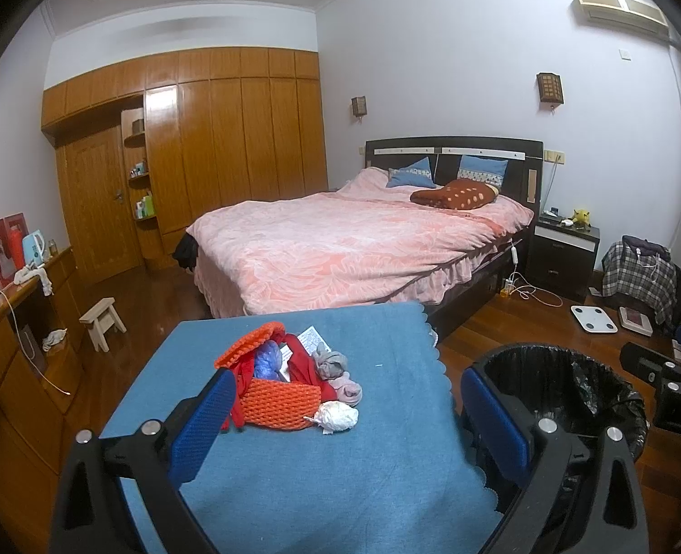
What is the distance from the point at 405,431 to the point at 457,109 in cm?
252.4

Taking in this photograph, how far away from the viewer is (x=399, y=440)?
311 mm

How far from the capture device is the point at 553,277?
1.46 meters

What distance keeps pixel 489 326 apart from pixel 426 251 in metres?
0.63

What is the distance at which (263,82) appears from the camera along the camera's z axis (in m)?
2.69

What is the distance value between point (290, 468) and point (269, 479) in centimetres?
3.1

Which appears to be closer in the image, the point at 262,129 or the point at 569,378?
the point at 569,378

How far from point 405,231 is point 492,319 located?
734mm

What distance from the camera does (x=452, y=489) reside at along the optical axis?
9.06 inches

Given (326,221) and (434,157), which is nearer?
(326,221)

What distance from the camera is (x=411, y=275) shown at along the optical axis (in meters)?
0.96

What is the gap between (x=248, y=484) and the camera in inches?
10.10

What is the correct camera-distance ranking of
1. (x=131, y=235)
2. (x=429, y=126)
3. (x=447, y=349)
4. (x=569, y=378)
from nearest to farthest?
1. (x=569, y=378)
2. (x=447, y=349)
3. (x=429, y=126)
4. (x=131, y=235)

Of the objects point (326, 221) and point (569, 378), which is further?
point (326, 221)

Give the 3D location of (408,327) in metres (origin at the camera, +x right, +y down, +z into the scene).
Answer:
(0.138, 0.102, 0.547)

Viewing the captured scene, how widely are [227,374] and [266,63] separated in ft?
12.37

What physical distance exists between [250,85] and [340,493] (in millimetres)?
3638

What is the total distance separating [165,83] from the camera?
1.99 metres

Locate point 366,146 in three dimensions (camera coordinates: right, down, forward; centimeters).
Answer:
(29.4, -149.1, 292.2)

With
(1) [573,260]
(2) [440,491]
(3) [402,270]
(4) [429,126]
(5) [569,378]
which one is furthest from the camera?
(4) [429,126]

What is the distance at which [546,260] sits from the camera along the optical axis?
147.4cm

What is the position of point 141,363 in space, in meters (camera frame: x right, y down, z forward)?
(-1.149, 0.480, 1.232)

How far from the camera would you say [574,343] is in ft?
3.38
